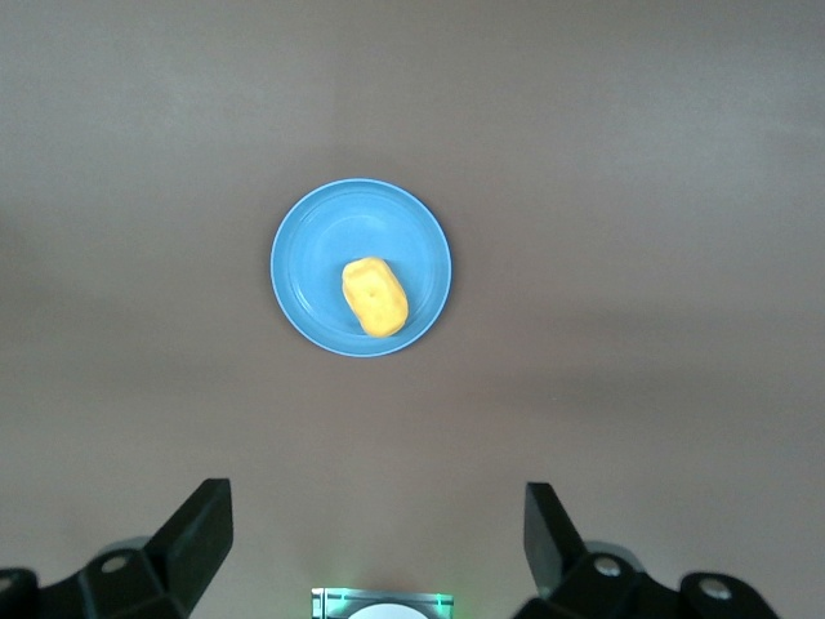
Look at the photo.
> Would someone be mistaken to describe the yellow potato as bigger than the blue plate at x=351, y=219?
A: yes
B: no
A
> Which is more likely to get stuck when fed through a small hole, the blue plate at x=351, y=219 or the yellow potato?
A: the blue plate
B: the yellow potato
A
